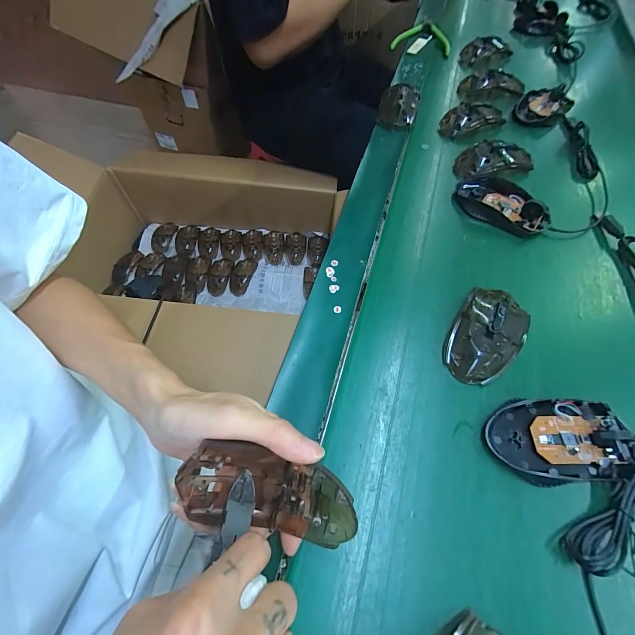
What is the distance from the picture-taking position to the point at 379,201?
1.314ft

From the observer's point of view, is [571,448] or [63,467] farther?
[63,467]

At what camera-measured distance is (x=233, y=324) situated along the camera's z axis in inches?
24.51

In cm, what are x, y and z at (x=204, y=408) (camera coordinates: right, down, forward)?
(-7.2, 5.8, 19.9)

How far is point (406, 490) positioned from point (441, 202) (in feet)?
1.102

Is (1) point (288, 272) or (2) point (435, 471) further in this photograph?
(1) point (288, 272)

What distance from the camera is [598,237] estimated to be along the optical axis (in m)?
0.375

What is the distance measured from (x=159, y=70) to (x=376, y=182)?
3.585 ft

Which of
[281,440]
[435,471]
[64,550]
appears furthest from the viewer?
[64,550]

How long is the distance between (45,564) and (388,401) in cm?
32.3

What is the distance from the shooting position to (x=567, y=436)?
0.838 feet

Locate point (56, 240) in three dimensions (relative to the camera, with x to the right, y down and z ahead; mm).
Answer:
(-247, -74, 291)

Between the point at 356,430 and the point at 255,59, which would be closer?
the point at 356,430

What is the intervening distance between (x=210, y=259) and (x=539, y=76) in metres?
0.850

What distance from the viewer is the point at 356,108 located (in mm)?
811

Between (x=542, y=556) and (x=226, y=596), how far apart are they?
0.735 feet

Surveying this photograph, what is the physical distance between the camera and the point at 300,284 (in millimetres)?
835

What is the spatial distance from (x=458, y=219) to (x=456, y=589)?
36.2 centimetres

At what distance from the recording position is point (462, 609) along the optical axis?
0.209m

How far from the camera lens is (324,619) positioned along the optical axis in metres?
0.211

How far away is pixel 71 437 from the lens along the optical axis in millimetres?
311

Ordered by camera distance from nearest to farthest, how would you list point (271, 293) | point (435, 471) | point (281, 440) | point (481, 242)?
point (281, 440), point (435, 471), point (481, 242), point (271, 293)

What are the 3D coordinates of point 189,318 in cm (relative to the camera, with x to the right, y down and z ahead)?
(-25.6, 0.1, 62.2)
